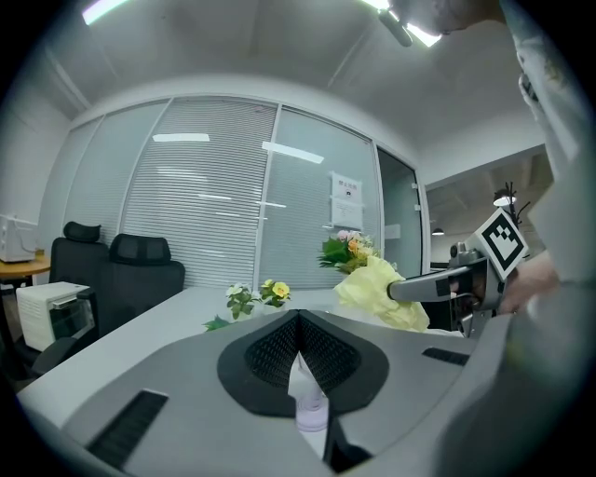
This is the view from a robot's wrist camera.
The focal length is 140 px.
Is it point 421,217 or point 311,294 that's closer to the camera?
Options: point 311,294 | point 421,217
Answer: point 311,294
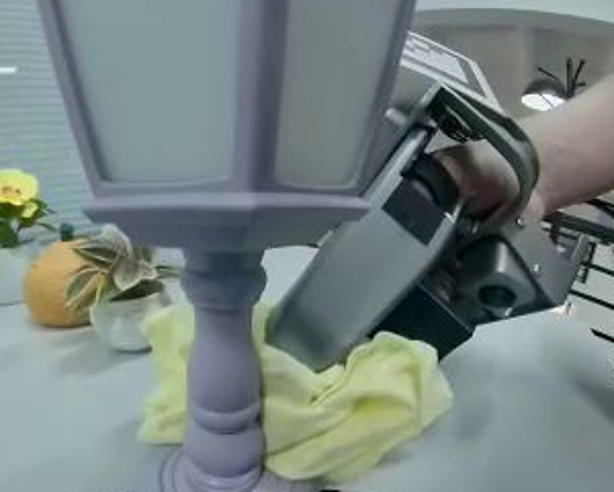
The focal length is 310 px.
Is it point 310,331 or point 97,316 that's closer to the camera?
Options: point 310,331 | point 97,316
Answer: point 310,331
